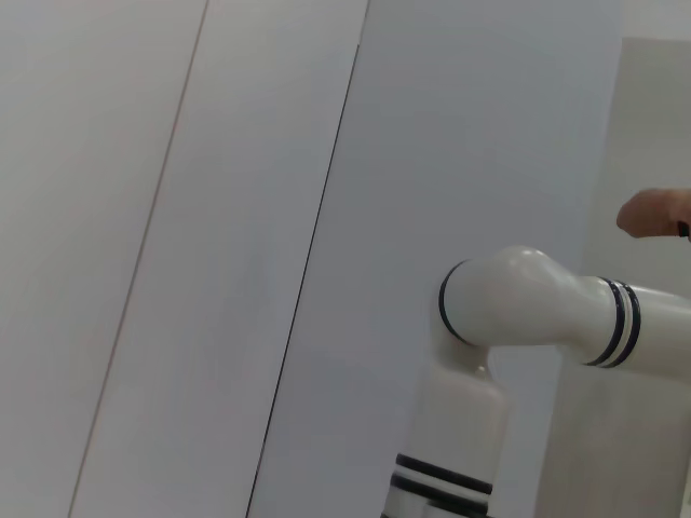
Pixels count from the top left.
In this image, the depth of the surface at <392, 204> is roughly 100 centimetres.
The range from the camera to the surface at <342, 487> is 92 centimetres.
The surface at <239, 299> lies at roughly 83 centimetres from the camera.
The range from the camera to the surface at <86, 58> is 53 centimetres.
